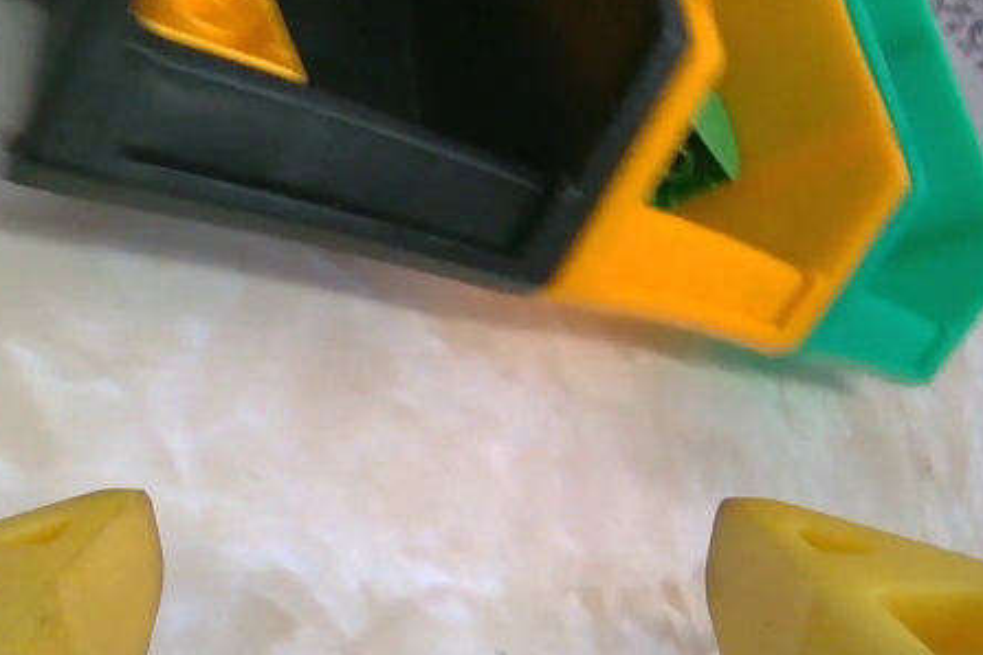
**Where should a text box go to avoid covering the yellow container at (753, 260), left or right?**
Left.

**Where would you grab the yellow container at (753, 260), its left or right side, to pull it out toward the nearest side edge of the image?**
Right.

